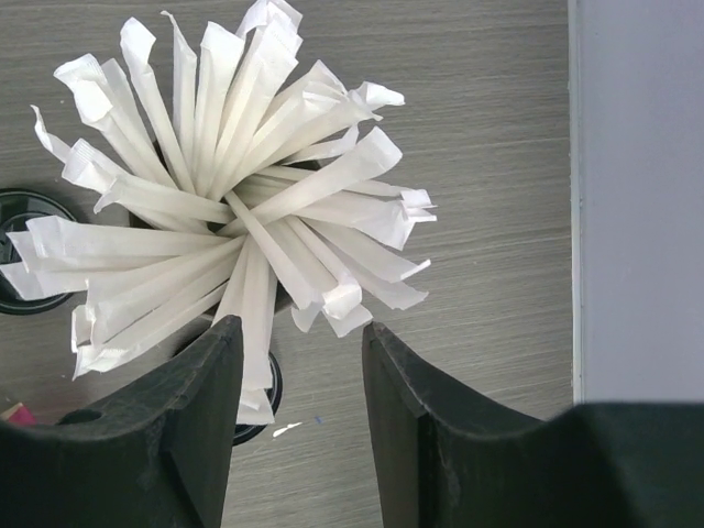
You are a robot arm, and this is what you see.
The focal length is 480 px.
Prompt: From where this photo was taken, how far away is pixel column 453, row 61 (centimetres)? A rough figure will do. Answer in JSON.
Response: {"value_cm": 41}

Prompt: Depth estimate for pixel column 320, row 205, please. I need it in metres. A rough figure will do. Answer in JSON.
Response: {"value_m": 0.21}

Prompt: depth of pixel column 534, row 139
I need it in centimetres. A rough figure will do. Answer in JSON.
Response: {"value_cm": 44}

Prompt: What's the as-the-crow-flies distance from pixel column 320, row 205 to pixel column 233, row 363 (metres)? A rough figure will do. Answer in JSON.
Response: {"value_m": 0.11}

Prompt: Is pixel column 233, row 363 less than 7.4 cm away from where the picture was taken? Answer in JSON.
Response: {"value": false}

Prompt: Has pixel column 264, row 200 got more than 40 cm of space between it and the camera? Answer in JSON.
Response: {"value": false}

